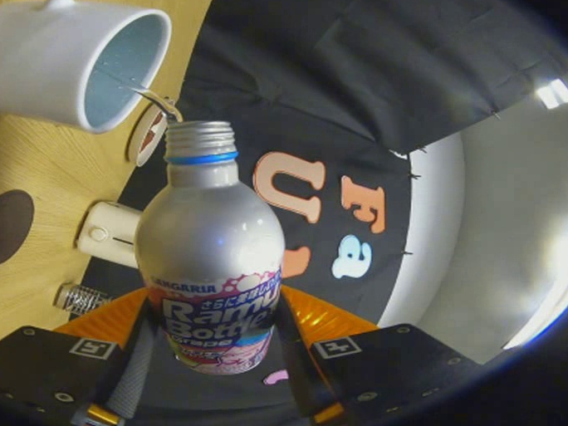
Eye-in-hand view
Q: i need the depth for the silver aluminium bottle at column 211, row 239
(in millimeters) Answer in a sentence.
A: In this image, the depth of the silver aluminium bottle at column 211, row 239 is roughly 91 millimeters.
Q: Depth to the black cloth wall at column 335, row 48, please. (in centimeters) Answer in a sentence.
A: The range from the camera to the black cloth wall at column 335, row 48 is 71.7 centimeters.
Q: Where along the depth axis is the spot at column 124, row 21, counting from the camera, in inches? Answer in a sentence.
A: The spot at column 124, row 21 is at a depth of 2.3 inches.
